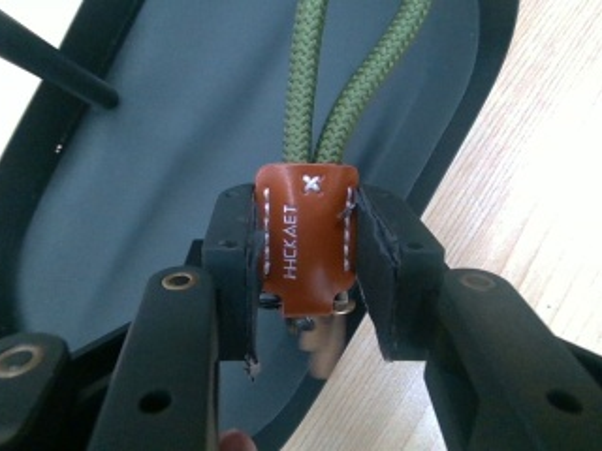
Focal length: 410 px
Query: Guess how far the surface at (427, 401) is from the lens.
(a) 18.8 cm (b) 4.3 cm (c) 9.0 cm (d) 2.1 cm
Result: a
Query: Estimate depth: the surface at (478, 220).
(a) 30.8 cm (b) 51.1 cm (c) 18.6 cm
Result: c
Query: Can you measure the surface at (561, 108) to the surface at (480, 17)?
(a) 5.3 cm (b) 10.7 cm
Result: a
